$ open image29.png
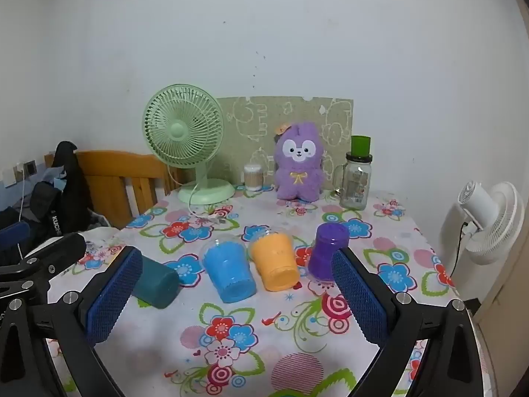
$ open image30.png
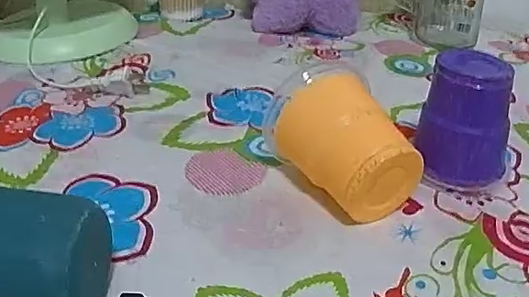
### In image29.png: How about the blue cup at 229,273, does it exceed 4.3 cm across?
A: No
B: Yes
B: Yes

